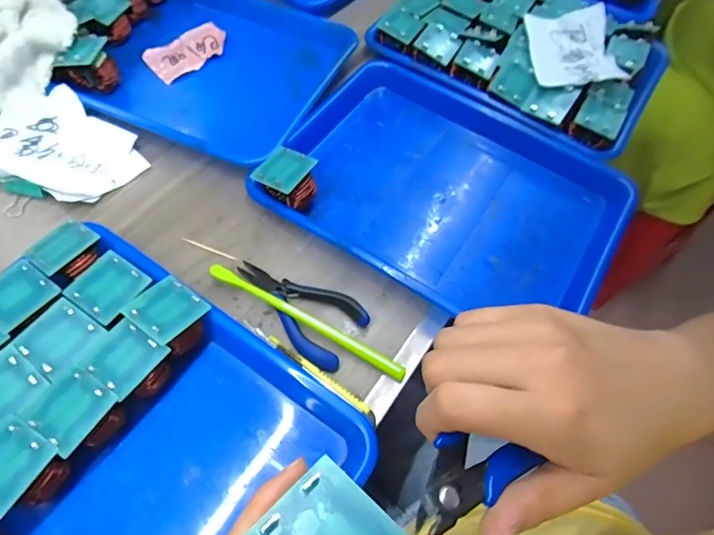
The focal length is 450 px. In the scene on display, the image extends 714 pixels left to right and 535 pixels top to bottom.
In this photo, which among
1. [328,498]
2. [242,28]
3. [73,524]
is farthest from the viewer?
[242,28]

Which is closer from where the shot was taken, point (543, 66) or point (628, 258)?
point (543, 66)

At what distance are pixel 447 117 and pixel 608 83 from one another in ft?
0.589

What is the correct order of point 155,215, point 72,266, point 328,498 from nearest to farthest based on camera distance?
point 328,498, point 72,266, point 155,215

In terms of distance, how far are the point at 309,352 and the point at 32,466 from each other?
196 mm

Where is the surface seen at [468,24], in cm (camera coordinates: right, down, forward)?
(13.9, -30.3, 55.7)

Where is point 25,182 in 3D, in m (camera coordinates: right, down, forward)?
(-0.318, -0.081, 0.436)

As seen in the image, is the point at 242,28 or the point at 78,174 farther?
the point at 242,28

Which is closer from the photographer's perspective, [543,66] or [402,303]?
[402,303]

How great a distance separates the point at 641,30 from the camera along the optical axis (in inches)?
23.27

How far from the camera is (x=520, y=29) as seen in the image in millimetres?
560

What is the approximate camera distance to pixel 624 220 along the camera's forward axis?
431 mm

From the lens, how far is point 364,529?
16.1 centimetres

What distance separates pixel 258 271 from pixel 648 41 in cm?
58.6

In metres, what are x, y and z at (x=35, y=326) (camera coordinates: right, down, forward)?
(-0.234, 0.043, 0.330)

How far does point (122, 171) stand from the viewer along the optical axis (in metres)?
0.463

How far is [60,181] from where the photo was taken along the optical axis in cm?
45.2

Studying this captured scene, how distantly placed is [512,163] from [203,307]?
1.185 ft

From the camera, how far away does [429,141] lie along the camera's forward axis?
1.671 feet

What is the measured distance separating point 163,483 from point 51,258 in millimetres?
194

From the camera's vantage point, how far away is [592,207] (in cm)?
46.4

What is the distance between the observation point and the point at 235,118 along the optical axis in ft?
1.666

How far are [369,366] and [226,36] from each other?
46.6cm
